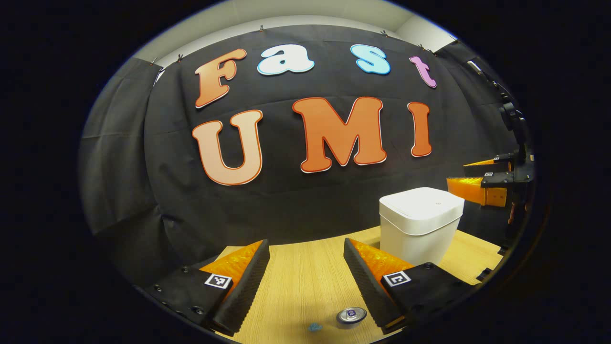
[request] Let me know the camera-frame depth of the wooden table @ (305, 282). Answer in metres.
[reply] 0.385 m, roughly.
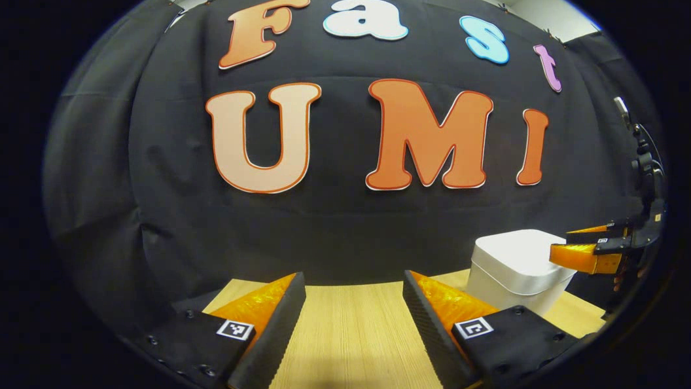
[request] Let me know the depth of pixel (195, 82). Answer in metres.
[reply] 0.393 m, roughly.
